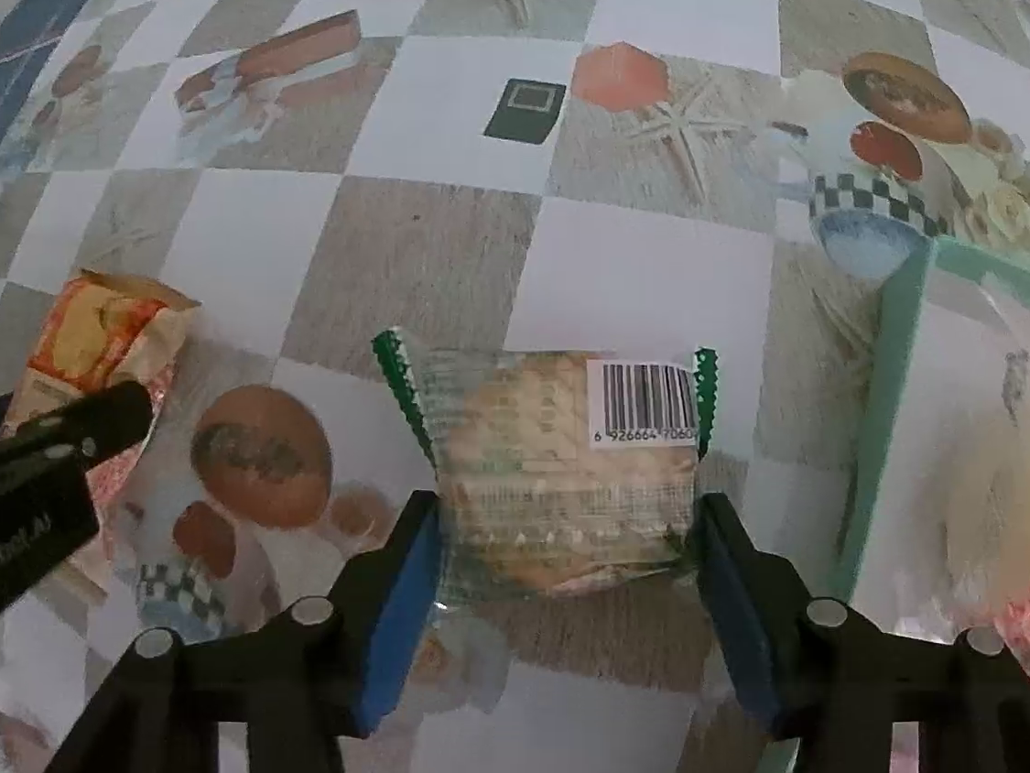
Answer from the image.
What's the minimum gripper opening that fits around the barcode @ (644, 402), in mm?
22 millimeters
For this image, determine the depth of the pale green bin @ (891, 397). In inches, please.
4.3 inches
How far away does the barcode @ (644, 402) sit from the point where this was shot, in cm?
11.2 centimeters
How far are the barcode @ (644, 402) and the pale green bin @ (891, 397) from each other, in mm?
56 millimeters
